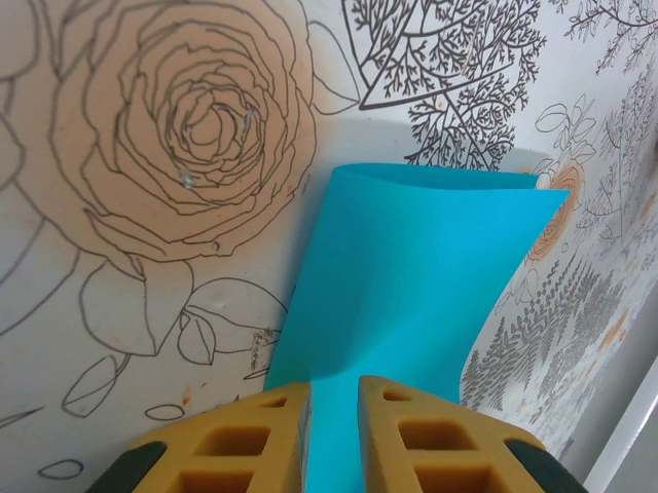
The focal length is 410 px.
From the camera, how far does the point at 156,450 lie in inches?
2.43

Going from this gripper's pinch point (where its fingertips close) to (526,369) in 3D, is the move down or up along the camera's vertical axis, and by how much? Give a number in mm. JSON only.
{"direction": "down", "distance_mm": 35}

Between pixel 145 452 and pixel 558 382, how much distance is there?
345 millimetres

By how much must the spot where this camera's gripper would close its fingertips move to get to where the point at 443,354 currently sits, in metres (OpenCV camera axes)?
(0.038, 0.001, 0.042)

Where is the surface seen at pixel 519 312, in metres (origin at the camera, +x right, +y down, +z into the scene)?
(0.086, 0.029, 0.178)

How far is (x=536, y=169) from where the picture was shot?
0.129 meters

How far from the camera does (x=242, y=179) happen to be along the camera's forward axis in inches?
2.38

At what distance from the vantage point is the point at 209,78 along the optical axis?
51 mm

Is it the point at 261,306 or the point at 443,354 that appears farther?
the point at 443,354

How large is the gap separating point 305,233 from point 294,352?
2.7 centimetres

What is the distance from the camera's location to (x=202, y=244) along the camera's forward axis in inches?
2.38

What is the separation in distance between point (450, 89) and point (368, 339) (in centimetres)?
6.0

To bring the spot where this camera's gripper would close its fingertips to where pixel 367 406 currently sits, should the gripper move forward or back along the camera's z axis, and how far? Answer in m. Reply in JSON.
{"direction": "back", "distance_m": 0.017}

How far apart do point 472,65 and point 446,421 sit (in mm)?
72

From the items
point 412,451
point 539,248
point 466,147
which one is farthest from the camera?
point 539,248

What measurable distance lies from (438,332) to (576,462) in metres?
0.711

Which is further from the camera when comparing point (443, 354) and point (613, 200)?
point (613, 200)

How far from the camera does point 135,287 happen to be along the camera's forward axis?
0.184 ft

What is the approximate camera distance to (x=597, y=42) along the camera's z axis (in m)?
0.121

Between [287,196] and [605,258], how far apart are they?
256 millimetres

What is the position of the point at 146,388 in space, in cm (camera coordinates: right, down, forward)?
(-2.8, 2.3, 6.4)

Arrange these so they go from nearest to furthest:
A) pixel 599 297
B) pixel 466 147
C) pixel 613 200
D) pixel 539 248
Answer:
pixel 466 147
pixel 539 248
pixel 613 200
pixel 599 297

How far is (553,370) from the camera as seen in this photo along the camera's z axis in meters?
0.285

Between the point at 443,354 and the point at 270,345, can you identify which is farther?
the point at 443,354

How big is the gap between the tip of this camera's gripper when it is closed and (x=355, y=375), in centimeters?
1.2

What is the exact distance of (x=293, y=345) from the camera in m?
0.083

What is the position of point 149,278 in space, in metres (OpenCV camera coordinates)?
(-0.025, 0.005, 0.057)
